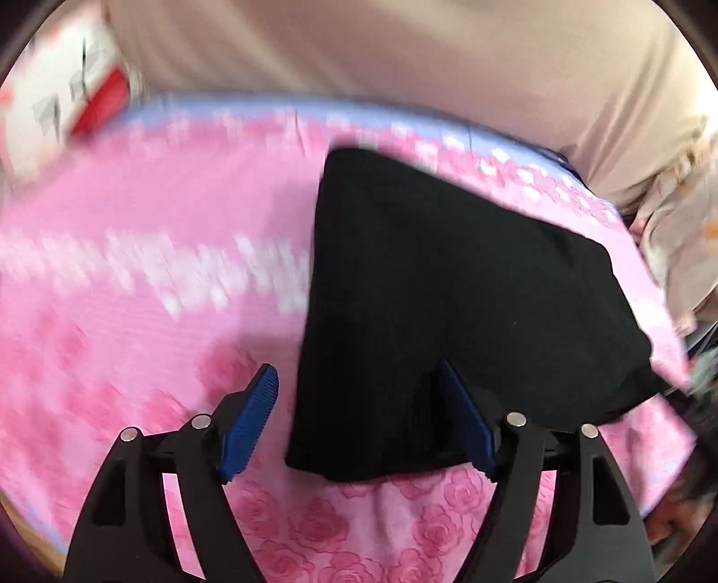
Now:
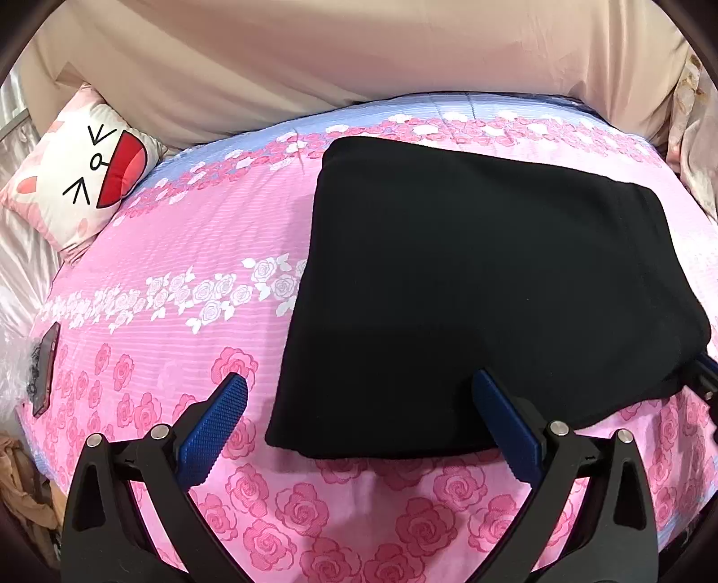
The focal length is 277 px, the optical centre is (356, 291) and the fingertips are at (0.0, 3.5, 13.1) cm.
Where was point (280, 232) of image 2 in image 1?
[278, 216]
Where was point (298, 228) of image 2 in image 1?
[298, 217]
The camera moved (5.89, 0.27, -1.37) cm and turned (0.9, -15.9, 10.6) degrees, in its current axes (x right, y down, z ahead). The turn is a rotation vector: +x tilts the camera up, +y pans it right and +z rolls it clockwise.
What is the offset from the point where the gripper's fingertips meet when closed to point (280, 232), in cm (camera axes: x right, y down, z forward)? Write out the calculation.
In image 1: (278, 216)
Lens distortion: small
Corrected for the turn = (278, 216) rotated by (-0.9, 15.9, -10.6) degrees = (345, 232)
Disparity in x = 345 - 280 = 65 px
Pixels from centre = 345 - 356 = -11 px
Depth = (focal length * move right - pixels from centre * move ahead) / disparity = (277 * 5.89 - (-11) * (-1.37)) / 65 = (1631.53 - 15.07) / 65 = 1616.46 / 65 = 24.9 cm
Right of the camera ~ -7.1 cm
Down from the camera ~ -5.6 cm
Offset = (right, down, depth) - fingertips = (-7.1, -5.6, 24.9) - (0.0, 3.5, 13.1) = (-7.1, -9.1, 11.8) cm
Between the fingers? no
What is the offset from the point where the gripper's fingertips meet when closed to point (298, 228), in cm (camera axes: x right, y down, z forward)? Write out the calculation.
In image 1: (298, 217)
Lens distortion: small
Corrected for the turn = (298, 217) rotated by (-0.9, 15.9, -10.6) degrees = (364, 228)
Disparity in x = 364 - 298 = 66 px
Pixels from centre = 364 - 356 = 8 px
Depth = (focal length * move right - pixels from centre * move ahead) / disparity = (277 * 5.89 - 8 * (-1.37)) / 66 = (1631.53 - (-10.96)) / 66 = 1642.49 / 66 = 24.9 cm
Right of the camera ~ -5.4 cm
Down from the camera ~ -5.8 cm
Offset = (right, down, depth) - fingertips = (-5.4, -5.8, 24.9) - (0.0, 3.5, 13.1) = (-5.4, -9.3, 11.8) cm
Between the fingers? no
